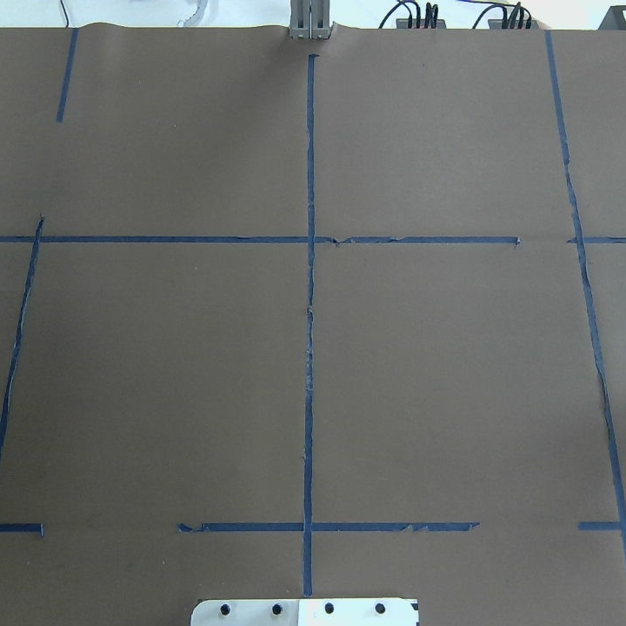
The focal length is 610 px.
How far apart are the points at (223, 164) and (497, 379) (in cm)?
51.8
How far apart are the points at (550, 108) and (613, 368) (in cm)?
43.5
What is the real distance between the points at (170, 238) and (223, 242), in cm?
7.8
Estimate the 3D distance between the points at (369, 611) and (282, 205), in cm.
56.3
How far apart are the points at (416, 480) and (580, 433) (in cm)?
22.6
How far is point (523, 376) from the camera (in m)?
0.825
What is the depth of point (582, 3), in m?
1.202
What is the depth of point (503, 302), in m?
0.865
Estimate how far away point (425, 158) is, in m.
0.946
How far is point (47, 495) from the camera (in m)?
0.765
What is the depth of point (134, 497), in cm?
76.6
